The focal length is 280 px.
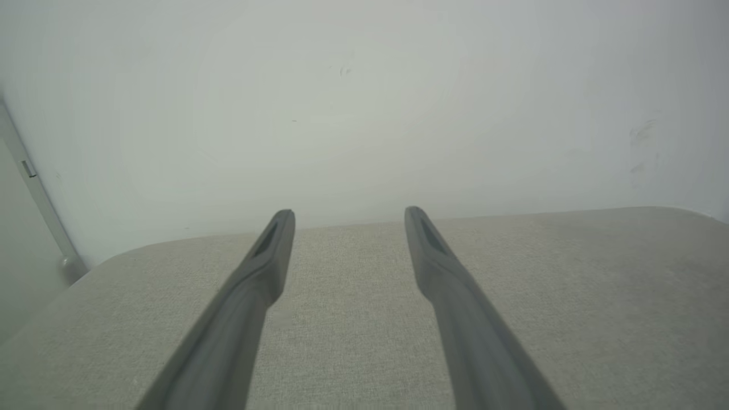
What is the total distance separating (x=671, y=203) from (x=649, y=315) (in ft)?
2.54

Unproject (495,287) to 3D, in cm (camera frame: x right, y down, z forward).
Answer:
(14.8, 10.6, 31.3)

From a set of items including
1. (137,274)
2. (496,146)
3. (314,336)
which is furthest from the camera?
(496,146)

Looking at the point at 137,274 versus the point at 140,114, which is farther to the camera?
the point at 140,114

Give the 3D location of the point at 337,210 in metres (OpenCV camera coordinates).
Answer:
(-0.062, 0.038, 0.649)

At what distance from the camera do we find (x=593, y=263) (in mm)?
347

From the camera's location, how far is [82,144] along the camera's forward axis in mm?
535

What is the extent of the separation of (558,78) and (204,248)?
2.460ft

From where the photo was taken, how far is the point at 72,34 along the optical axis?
458 mm

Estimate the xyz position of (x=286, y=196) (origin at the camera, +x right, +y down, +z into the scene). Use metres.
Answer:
(-0.172, 0.006, 0.624)

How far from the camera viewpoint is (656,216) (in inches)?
18.35

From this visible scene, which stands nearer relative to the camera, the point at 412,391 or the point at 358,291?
the point at 412,391

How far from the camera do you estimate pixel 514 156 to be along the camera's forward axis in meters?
0.64

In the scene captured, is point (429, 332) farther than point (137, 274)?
No

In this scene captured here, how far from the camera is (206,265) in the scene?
0.38 metres

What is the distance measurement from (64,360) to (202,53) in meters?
0.48

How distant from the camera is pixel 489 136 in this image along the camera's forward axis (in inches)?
24.23

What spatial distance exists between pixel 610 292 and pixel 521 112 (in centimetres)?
42.3

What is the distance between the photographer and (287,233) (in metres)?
0.10

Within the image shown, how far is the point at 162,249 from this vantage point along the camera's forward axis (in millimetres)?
443

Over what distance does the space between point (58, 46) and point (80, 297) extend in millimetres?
456

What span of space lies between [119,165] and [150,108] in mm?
148

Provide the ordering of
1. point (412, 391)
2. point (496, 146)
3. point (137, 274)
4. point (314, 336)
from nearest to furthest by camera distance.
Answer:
point (412, 391)
point (314, 336)
point (137, 274)
point (496, 146)
